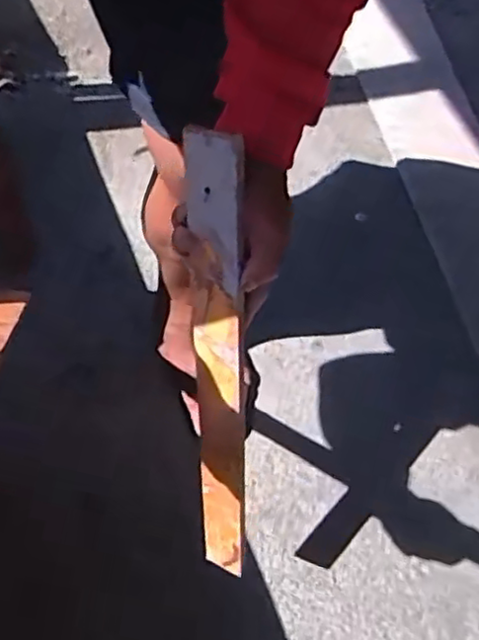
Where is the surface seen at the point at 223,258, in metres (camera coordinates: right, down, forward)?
(-0.012, -0.045, 0.483)

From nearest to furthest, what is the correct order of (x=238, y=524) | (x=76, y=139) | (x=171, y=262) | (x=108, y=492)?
1. (x=238, y=524)
2. (x=171, y=262)
3. (x=108, y=492)
4. (x=76, y=139)

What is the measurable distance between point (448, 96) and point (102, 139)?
0.671 meters

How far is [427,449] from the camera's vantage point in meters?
0.952

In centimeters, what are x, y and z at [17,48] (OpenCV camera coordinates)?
(-42.7, -52.0, 127.8)

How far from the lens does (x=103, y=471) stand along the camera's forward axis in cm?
92.5

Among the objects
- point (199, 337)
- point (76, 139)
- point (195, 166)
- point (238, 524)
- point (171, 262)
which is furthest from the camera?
point (76, 139)

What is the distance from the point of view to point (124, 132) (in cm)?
116.8

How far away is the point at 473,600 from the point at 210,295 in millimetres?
607

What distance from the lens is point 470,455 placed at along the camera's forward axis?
94.9 cm

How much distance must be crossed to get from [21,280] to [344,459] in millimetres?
580

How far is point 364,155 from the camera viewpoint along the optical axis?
1268 millimetres

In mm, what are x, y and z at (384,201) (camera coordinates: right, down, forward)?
(264, -215, 1228)

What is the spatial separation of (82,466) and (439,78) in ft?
3.296

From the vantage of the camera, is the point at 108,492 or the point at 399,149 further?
the point at 399,149

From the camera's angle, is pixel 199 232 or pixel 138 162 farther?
pixel 138 162

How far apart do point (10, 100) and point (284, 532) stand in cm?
92.6

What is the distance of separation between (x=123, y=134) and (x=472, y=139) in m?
0.659

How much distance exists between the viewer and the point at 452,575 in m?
0.866

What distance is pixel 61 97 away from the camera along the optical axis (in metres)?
1.275

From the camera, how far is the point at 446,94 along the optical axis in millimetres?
1314

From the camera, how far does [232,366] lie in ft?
1.738

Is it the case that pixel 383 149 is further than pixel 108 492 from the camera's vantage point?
Yes
